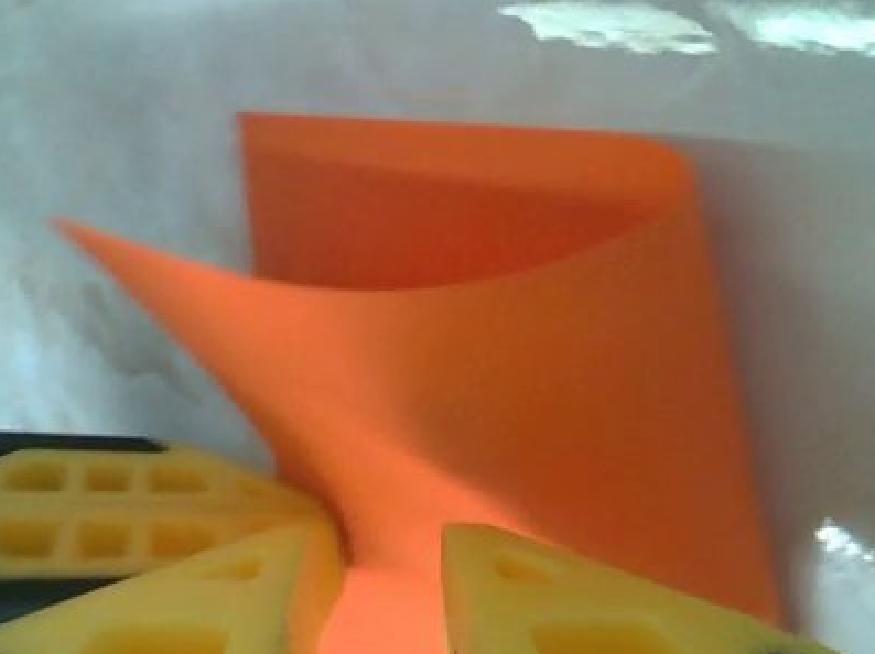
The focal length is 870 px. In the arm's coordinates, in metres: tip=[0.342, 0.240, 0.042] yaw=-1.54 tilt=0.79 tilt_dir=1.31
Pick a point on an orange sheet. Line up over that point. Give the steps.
Orange sheet: pixel (565, 331)
Where the gripper would land: (499, 489)
Offset right in the image ≈ 0.008 m
Offset up in the image ≈ 0.023 m
Image right, in the arm's axes = (cos(yaw), sin(yaw)) = (cos(-1.54), sin(-1.54)) = (0.031, -1.000)
Image up, in the arm's axes = (-sin(yaw), cos(yaw)) = (1.000, 0.031)
Move = offset right · image right + offset up · image up = 0.008 · (0.031, -1.000) + 0.023 · (1.000, 0.031) = (0.023, -0.007) m
New position = tip + move = (0.342, 0.240) + (0.023, -0.007) = (0.365, 0.233) m
Distance to move = √(0.023² + (-0.007)²) = 0.024 m
Lined up before the move (within 0.02 m)? 0.024 ≥ 0.02, so no
